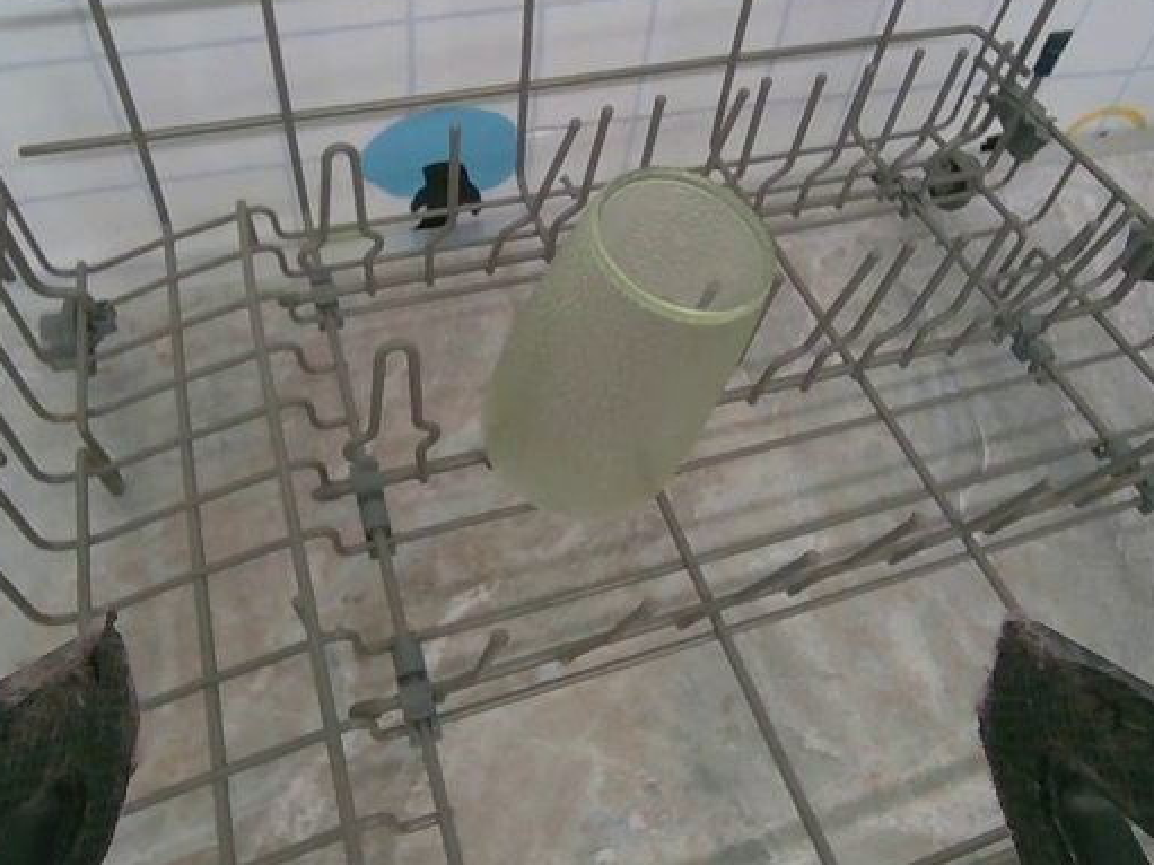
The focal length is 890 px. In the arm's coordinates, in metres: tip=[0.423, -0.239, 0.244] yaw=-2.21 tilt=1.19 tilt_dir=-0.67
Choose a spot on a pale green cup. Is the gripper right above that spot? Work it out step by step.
Pale green cup: pixel (633, 339)
Going straight down, the gripper lands: below the image
Offset right in the image ≈ 0.029 m
Offset up in the image ≈ 0.134 m
Image right, in the arm's axes = (cos(yaw), sin(yaw)) = (cos(-2.21), sin(-2.21)) = (-0.597, -0.803)
Image up, in the arm's axes = (-sin(yaw), cos(yaw)) = (0.803, -0.597)
Move = offset right × image right + offset up × image up = 0.029 × (-0.597, -0.803) + 0.134 × (0.803, -0.597) = (0.090, -0.103) m
Goal = tip + move = (0.423, -0.239) + (0.090, -0.103) = (0.513, -0.342) m
Distance to move = √(0.090² + (-0.103)²) = 0.137 m
Lined up (within 0.02 m)? 0.137 ≥ 0.02, so no
